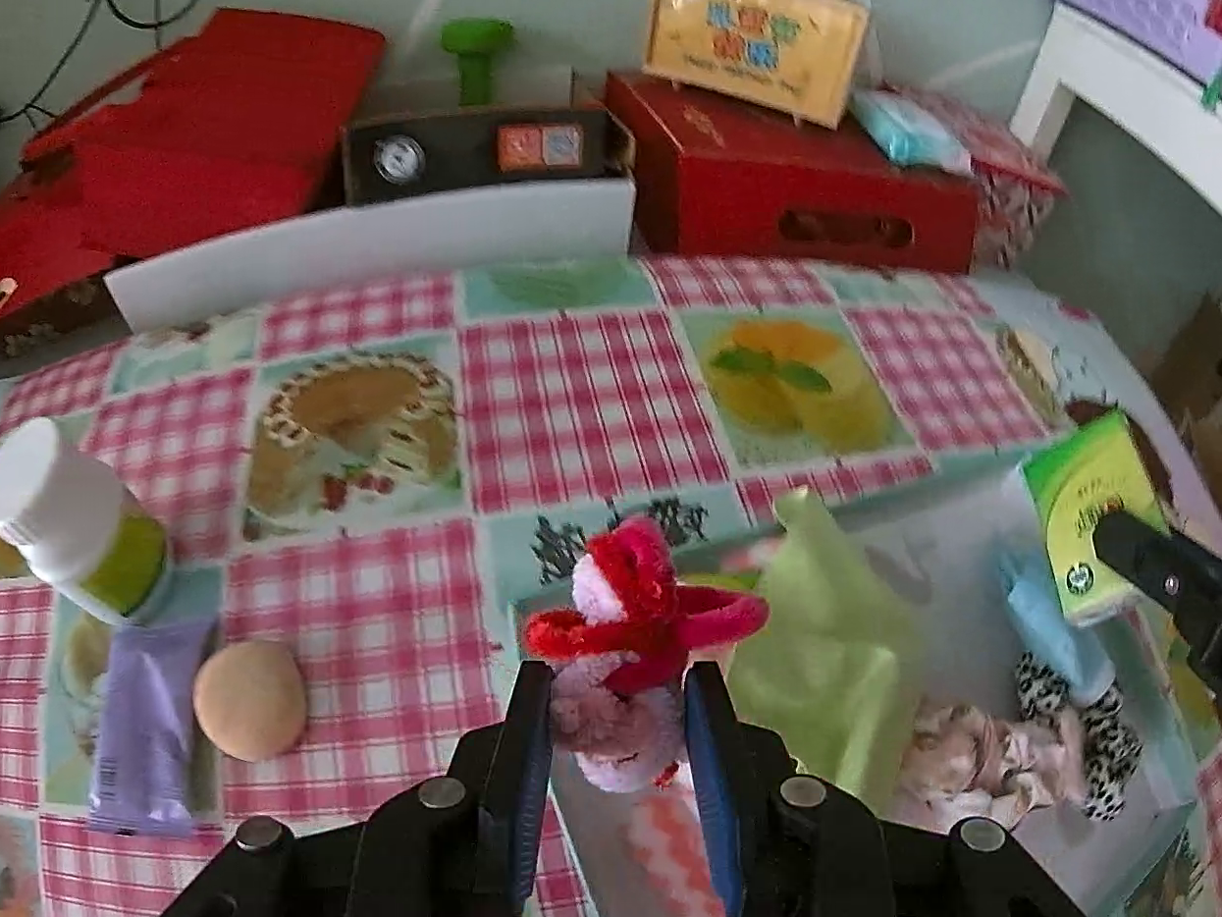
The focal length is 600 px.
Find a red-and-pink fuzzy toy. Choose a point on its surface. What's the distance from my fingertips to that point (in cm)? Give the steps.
Where the fingertips would meet: at (611, 682), depth ~ 13.1 cm
Red-and-pink fuzzy toy: at (634, 628), depth ~ 11.0 cm
Forward = object depth - fingertip depth = 11.0 - 13.1 = -2.1 cm
Right of the fingertips ~ 0.4 cm
Down from the fingertips ~ -1.6 cm
Total distance = sqrt(forward**2 + right**2 + down**2) = sqrt((-2.1)**2 + 0.4**2 + (-1.6)**2) = 2.7 cm
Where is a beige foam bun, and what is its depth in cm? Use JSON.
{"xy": [252, 708], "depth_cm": 19.7}
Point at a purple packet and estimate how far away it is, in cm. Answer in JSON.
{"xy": [149, 721], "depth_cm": 19.0}
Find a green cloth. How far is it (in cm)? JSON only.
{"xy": [830, 673], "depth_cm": 19.6}
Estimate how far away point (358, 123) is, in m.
0.301
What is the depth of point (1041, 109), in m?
0.487
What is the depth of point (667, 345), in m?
0.333
